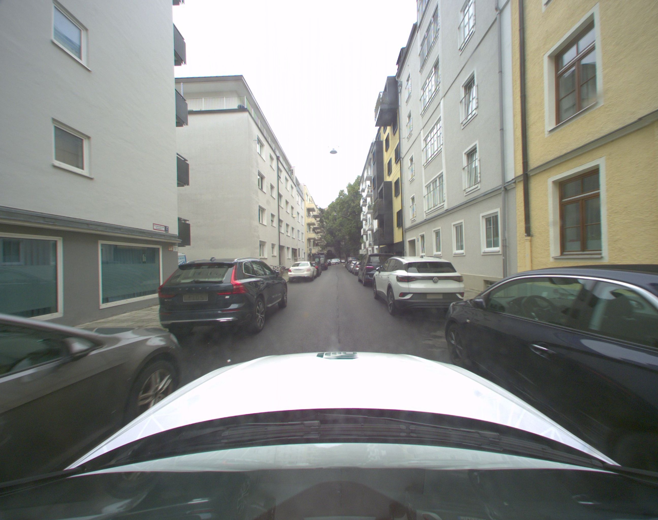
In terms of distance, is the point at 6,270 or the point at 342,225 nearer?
the point at 6,270

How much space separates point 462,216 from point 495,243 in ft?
7.84

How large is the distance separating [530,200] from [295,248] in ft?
95.8

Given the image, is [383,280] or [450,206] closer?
[383,280]

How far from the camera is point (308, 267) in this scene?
58.6 ft

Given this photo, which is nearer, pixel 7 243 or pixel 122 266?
pixel 7 243

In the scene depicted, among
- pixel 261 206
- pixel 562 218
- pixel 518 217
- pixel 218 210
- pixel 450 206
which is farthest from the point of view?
pixel 261 206

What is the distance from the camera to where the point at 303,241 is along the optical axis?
137ft

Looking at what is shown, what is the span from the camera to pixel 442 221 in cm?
1324

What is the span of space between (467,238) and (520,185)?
331cm

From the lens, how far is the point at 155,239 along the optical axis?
8311 millimetres

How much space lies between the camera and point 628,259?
4872 millimetres

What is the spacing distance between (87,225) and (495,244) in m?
12.5

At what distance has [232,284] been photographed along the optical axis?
15.2 feet

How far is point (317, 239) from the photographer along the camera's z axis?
55.7m

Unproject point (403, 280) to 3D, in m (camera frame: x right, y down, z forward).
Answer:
(1.75, 0.55, 6.14)

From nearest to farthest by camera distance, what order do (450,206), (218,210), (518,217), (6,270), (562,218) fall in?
(6,270) < (562,218) < (518,217) < (450,206) < (218,210)

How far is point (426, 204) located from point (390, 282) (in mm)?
10397

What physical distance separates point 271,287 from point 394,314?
327cm

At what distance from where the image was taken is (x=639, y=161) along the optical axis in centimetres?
464

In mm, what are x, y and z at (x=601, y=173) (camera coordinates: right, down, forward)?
(5750, -1814, 5293)

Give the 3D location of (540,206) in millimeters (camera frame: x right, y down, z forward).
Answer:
(5781, -1451, 6893)

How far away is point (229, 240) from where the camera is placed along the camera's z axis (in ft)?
58.5
